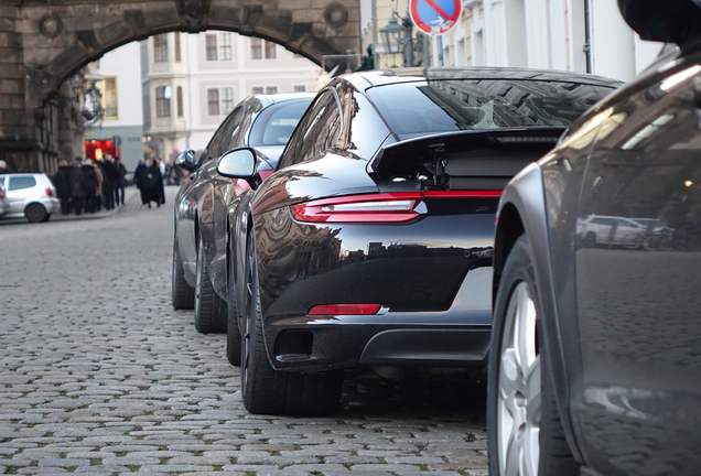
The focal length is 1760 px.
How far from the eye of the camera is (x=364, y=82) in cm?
754

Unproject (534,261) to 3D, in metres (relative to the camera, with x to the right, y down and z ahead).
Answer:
(0.40, 0.05, 3.85)

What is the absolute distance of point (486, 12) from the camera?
2938 centimetres

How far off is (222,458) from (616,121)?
281 centimetres

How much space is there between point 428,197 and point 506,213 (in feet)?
6.44

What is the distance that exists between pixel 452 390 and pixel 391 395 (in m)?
0.33

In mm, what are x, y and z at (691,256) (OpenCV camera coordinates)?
(616, 33, 3184)

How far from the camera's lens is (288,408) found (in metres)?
7.05

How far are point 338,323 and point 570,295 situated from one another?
274 centimetres

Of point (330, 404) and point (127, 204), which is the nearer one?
point (330, 404)

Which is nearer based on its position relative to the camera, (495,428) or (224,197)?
(495,428)

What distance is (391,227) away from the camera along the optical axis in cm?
627

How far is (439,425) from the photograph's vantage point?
6.86 metres

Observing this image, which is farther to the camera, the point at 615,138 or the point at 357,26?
the point at 357,26

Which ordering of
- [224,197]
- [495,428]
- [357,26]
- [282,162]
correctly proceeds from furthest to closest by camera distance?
[357,26] > [224,197] > [282,162] > [495,428]

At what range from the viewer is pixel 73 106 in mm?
69688

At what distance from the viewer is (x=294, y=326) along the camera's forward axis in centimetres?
645

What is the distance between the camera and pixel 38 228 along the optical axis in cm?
3897

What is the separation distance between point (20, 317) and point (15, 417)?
577cm

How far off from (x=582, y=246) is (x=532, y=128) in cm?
260

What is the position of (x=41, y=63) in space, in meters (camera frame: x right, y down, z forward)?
(-9.42, -5.32, 53.69)

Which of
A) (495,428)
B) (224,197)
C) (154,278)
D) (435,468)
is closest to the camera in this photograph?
(495,428)

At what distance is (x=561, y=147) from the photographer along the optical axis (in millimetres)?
3979
